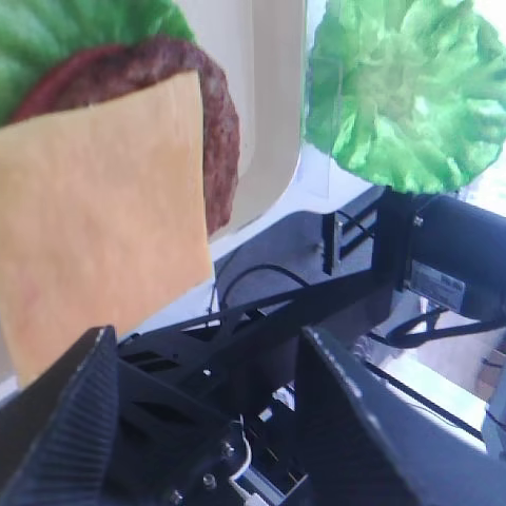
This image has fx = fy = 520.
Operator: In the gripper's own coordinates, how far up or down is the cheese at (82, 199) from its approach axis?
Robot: up by 2.1 centimetres
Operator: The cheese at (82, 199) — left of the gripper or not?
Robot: yes
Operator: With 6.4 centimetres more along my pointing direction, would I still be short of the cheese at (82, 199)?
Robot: no
